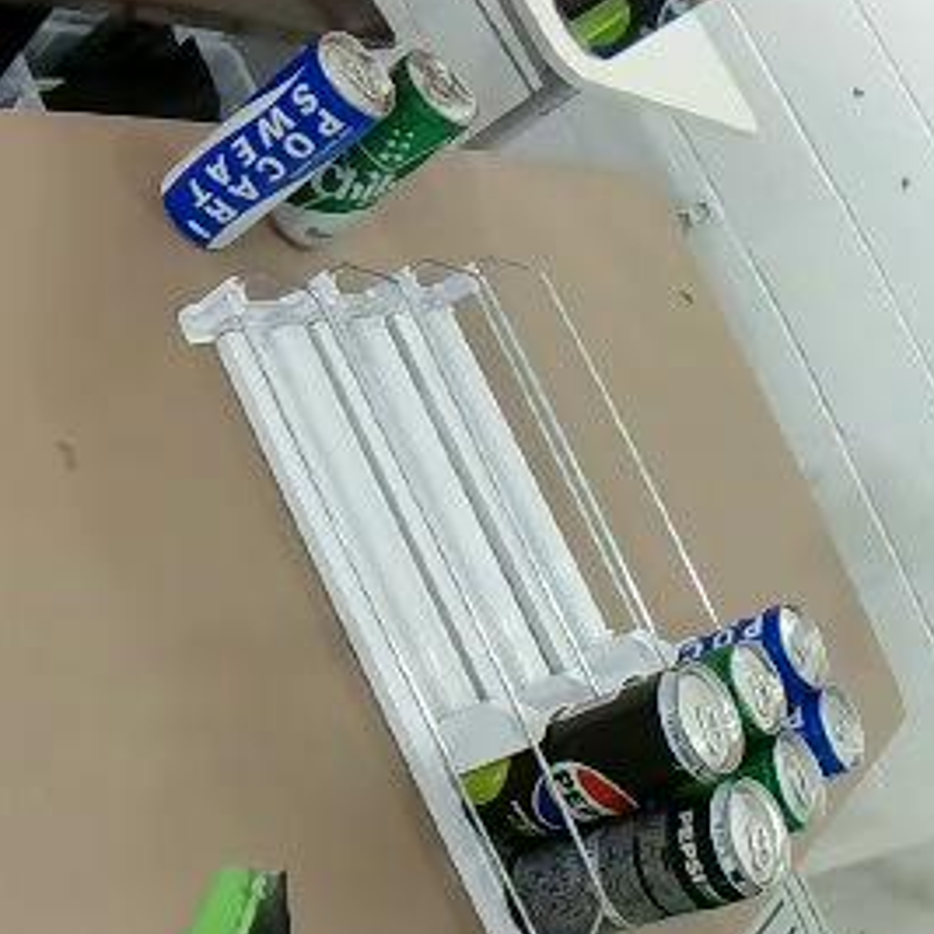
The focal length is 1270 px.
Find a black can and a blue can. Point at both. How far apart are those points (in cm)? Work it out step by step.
Black can: pixel (666, 732), depth ≈ 54.3 cm
Blue can: pixel (330, 92), depth ≈ 59.9 cm
Offset across the image ≈ 33.8 cm
Depth offset = 59.9 - 54.3 = 5.6 cm
Distance = √(offset across the image² + depth offset²) = √(33.8² + 5.6²) = 34.3 cm
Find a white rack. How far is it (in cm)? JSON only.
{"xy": [480, 620], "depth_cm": 70.1}
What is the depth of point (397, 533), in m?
0.679
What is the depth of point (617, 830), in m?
0.570
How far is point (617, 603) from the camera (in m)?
0.827
